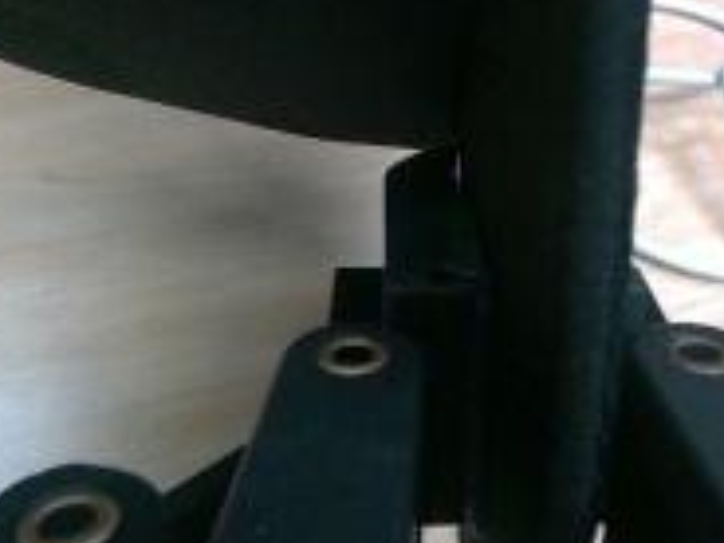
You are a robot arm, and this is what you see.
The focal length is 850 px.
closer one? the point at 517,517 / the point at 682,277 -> The point at 517,517.
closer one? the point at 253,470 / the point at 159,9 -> The point at 253,470.
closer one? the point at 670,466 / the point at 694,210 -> The point at 670,466.
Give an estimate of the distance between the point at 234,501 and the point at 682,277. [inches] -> 9.3 inches.
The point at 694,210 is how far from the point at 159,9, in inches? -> 8.4 inches.
